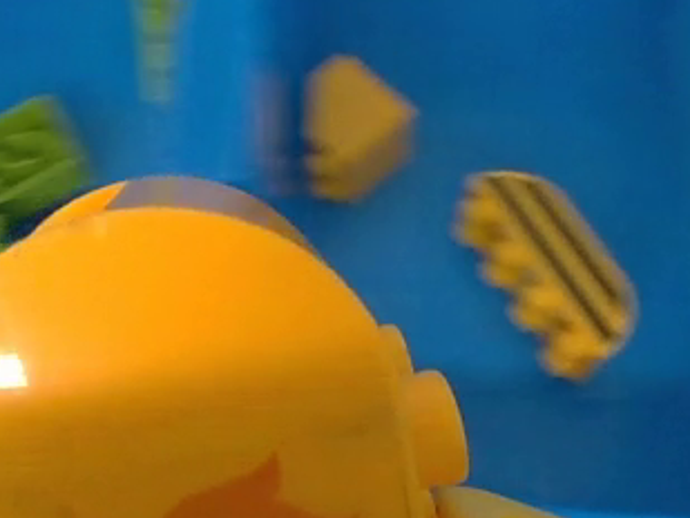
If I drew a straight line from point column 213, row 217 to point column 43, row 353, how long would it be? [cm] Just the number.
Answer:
1.6
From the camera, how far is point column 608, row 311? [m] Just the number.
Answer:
0.258
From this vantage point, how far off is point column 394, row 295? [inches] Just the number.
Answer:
11.6
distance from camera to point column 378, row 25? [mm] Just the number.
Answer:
332
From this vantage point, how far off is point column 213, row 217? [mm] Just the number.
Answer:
64
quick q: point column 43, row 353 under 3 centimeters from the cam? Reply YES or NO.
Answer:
NO
